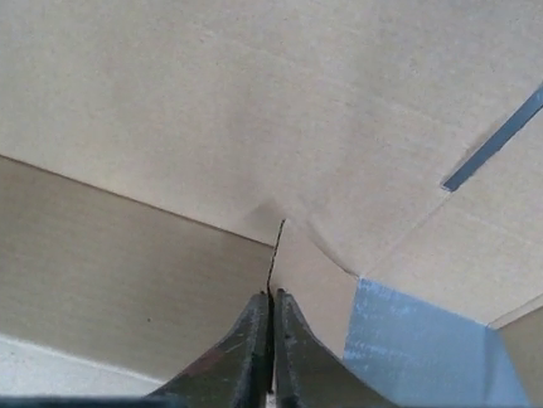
Depth reading at the box at 195,81? A rough figure will do.
Answer: 14 cm
Measure how much further back the point at 461,320 is relative to the point at 158,86. A rough figure will do.
Answer: 7 cm
I'd like to know which is nearer the camera: the point at 531,328 or the point at 311,168.
Answer: the point at 311,168
Check if the point at 258,333 is closer to camera than the point at 30,232.
Answer: yes
distance camera the point at 326,217
A rough figure will do.
Answer: 18 cm
Estimate, in the real 3D scene, the distance from the point at 461,320 to the box at 195,81. A rough figure will do.
Answer: 15 cm
